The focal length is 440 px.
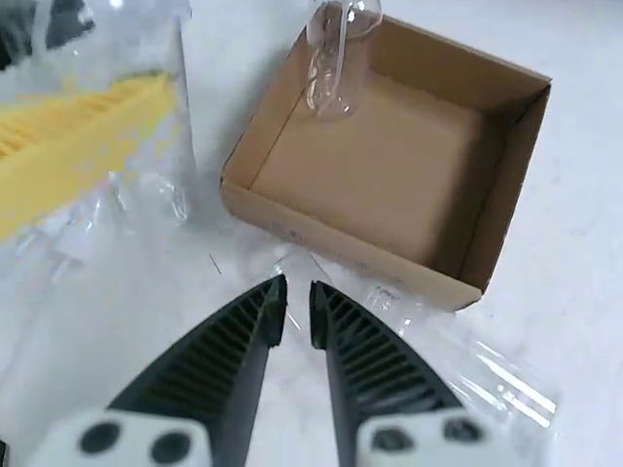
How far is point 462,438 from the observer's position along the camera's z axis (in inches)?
2.96

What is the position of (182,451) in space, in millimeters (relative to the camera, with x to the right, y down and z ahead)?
(-22, 35, 71)

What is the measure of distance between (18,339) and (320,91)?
0.824 ft

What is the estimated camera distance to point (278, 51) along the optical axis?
1.128ft

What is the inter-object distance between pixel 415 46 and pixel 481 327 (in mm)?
189

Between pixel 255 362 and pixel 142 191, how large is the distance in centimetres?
23.4

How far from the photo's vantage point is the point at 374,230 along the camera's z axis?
11.57 inches

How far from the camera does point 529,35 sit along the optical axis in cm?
35.5

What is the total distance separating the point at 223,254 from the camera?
29.3 centimetres

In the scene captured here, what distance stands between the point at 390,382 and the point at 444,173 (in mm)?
241

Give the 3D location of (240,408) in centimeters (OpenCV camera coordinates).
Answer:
(-1.7, 3.7, 9.4)

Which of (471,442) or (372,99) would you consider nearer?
(471,442)

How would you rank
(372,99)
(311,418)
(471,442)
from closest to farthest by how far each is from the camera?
(471,442), (311,418), (372,99)

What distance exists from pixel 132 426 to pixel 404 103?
29.8cm

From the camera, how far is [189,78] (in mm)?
335

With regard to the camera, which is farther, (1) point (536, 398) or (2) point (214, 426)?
(1) point (536, 398)

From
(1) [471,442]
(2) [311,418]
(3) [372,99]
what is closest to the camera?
(1) [471,442]

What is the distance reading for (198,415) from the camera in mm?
81

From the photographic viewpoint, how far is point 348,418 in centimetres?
8.3

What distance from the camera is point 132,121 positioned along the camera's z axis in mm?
103

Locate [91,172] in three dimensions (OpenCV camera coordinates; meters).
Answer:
(-0.052, -0.014, 0.099)

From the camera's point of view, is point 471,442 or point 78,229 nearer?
point 471,442

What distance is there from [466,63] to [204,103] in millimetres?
187
